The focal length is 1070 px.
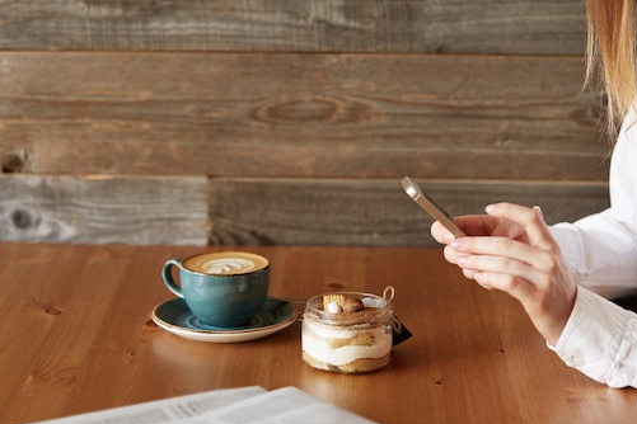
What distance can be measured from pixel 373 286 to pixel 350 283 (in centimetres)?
4

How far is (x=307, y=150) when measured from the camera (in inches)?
75.3

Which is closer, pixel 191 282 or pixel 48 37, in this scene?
pixel 191 282

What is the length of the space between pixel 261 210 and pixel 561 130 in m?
0.56

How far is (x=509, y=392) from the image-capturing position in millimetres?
1205

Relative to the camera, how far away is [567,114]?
1.89m

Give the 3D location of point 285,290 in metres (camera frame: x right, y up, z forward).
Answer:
(-0.05, -0.11, 1.56)

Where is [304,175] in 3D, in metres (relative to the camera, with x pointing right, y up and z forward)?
(-0.03, 0.07, 1.93)

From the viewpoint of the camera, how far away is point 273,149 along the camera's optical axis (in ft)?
6.27

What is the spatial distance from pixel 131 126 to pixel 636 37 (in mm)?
881

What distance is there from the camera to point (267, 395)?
44.3 inches

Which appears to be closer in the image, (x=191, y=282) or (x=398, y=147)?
(x=191, y=282)

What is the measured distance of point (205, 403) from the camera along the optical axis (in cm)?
111

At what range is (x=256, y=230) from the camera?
1958mm

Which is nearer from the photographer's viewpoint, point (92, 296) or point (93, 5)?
point (92, 296)

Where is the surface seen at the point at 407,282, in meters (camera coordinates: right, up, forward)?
(0.14, -0.11, 1.62)

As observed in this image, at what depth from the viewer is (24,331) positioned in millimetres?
1382

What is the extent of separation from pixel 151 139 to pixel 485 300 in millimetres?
705

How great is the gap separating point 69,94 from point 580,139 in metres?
0.91

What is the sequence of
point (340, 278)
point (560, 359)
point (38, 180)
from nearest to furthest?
1. point (560, 359)
2. point (340, 278)
3. point (38, 180)

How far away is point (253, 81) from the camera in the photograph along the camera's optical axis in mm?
1878

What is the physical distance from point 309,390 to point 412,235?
0.80 meters

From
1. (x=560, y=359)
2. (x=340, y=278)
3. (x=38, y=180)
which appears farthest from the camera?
(x=38, y=180)
